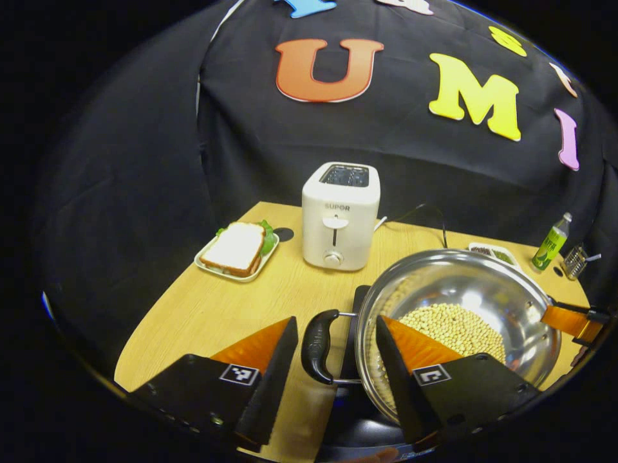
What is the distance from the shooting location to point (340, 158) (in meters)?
0.536

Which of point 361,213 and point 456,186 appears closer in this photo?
point 361,213

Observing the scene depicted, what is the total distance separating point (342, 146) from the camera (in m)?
0.516

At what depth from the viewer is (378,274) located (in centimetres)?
34.5

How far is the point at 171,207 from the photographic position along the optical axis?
51.4cm

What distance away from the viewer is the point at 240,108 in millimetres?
483

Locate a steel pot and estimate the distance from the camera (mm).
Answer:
(467, 282), 196 mm

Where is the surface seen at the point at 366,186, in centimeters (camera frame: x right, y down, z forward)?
(8.9, -8.2, 30.9)

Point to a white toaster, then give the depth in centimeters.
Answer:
[340,215], 28.4 centimeters

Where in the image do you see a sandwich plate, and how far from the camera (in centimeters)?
(237,247), 34.1 centimeters

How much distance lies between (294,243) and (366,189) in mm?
200

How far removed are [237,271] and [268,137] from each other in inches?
17.14

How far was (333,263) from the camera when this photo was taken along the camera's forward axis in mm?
328

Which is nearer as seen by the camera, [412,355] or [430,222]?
[412,355]

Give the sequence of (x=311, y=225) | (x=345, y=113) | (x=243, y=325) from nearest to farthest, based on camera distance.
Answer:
(x=243, y=325) → (x=311, y=225) → (x=345, y=113)

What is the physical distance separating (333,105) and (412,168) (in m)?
0.302

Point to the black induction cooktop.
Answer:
(351, 398)

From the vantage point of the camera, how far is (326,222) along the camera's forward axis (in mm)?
290

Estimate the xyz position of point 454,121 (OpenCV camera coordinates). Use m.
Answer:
(0.398, -0.369, 0.399)

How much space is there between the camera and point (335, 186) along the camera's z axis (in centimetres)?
30.1

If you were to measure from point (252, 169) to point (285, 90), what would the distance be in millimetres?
285
